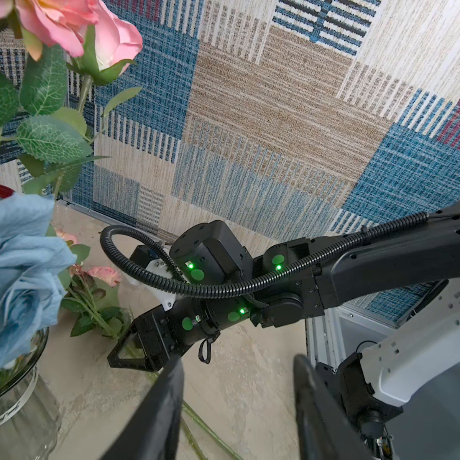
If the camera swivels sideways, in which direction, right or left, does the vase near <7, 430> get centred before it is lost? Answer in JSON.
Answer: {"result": "left"}
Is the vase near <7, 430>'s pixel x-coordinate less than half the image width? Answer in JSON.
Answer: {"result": "yes"}
